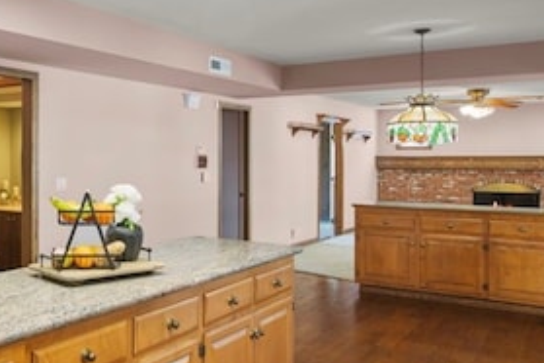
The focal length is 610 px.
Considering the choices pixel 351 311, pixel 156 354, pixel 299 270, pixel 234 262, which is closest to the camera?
pixel 156 354

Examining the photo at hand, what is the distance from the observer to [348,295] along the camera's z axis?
257 inches

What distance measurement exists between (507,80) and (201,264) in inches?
173

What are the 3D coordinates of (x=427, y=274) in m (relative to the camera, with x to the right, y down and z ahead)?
(1.42, 0.87, 6.45)

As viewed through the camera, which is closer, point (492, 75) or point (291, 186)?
point (492, 75)

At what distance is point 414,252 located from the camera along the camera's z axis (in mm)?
6495

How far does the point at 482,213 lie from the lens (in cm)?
624

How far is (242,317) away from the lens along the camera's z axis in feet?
9.47

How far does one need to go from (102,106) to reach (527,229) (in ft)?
12.8

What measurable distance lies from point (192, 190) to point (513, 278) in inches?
122

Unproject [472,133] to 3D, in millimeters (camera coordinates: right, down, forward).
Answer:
(3474, -897, 12198)

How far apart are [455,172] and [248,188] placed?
560 cm

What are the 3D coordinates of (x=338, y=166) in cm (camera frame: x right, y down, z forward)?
(105, -27, 1108)

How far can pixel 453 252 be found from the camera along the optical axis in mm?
6346

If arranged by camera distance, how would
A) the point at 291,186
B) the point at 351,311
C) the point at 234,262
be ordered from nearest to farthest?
the point at 234,262
the point at 351,311
the point at 291,186

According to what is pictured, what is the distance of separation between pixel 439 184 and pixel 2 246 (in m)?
8.78

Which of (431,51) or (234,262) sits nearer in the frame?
(234,262)

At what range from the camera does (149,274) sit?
248 centimetres

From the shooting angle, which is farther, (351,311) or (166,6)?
(351,311)

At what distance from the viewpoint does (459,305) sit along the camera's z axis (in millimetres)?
6391

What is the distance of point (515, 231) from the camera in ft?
20.0

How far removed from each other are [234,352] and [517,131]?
10.2m

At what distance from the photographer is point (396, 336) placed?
17.0 ft
